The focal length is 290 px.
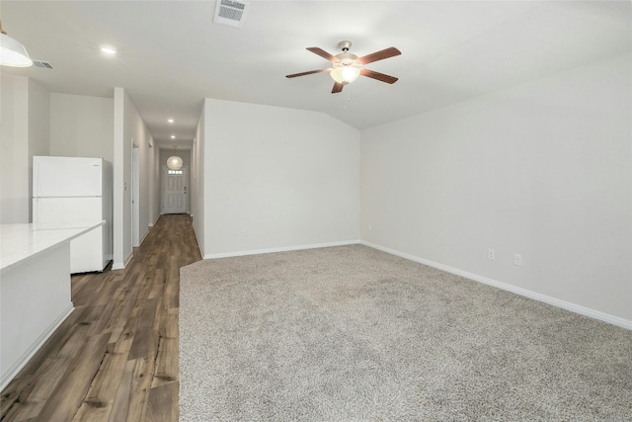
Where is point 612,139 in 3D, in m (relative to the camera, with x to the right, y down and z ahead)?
(2.72, -0.65, 2.64)

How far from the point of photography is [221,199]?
16.2 ft

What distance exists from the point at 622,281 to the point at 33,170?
6.78 metres

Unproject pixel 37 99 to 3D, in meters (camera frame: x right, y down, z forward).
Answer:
(-3.98, -1.59, 4.11)

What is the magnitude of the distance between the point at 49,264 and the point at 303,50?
306cm

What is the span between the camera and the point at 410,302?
9.95ft

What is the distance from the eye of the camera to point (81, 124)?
4.68 metres

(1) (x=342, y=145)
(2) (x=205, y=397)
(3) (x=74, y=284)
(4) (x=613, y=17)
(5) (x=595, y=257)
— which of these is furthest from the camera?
(1) (x=342, y=145)

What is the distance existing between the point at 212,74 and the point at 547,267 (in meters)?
4.58

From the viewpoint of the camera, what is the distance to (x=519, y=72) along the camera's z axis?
3109mm

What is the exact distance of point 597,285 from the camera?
2748 millimetres

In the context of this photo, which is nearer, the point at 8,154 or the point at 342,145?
the point at 8,154

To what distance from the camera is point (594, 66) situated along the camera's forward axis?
274 centimetres

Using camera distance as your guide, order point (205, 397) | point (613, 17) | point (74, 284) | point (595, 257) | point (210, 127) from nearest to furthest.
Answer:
point (205, 397) < point (613, 17) < point (595, 257) < point (74, 284) < point (210, 127)

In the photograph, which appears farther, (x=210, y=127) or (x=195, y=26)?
(x=210, y=127)

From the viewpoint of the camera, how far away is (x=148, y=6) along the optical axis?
7.82 feet

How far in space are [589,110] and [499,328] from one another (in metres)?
2.27

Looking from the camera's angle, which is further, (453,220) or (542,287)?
(453,220)

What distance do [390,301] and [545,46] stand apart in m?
2.84

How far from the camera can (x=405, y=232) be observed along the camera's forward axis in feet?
16.5

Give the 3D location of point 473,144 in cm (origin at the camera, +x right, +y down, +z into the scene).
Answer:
(212, -89, 387)

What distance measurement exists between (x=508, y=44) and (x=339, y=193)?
3.73 metres

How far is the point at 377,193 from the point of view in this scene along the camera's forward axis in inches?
223
